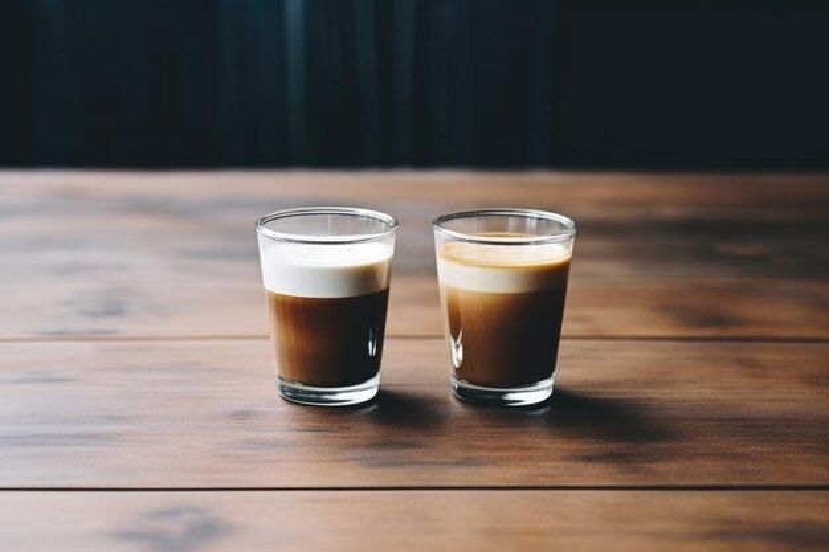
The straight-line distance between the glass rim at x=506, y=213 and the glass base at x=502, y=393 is 94 mm.
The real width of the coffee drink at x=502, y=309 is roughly 55 mm.
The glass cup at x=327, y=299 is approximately 53 mm in width.
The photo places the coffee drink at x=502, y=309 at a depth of 679 mm.
